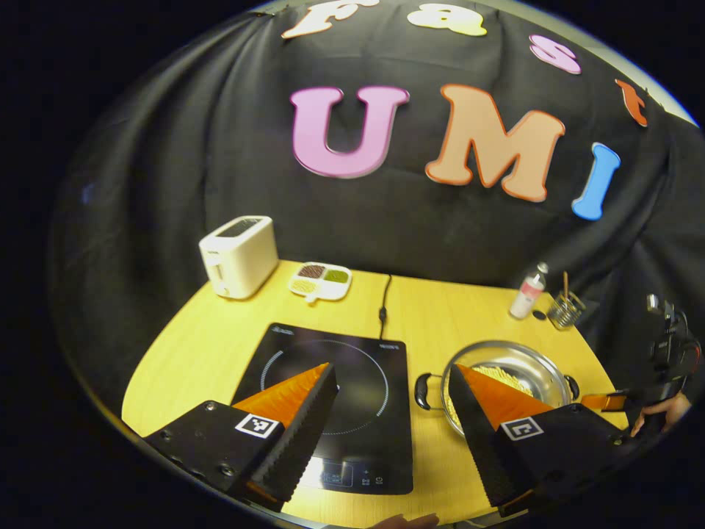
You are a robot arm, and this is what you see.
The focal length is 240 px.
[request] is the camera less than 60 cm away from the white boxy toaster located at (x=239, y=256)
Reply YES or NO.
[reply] YES
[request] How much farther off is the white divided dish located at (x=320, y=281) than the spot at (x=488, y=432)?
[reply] 55.4 cm
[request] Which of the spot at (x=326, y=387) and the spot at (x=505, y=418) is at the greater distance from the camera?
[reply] the spot at (x=326, y=387)
